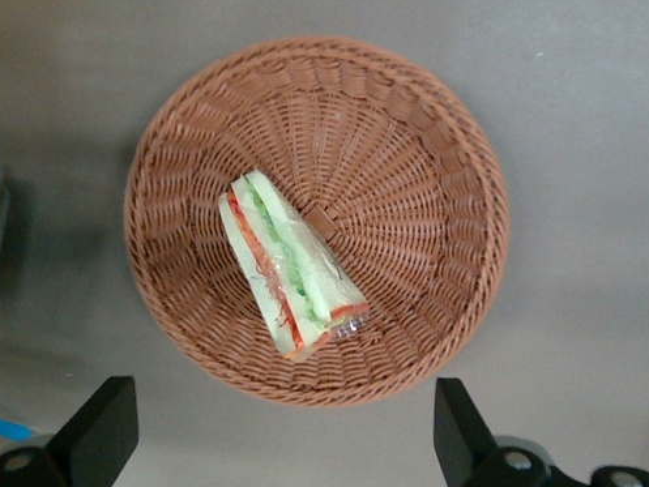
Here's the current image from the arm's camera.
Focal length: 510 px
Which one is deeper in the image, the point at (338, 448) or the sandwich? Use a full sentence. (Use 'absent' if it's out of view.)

Seen from the camera, of the sandwich and the point at (338, 448) the further one is the point at (338, 448).

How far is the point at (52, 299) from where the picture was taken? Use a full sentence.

Looking through the camera, the point at (52, 299) is about 48 cm away.

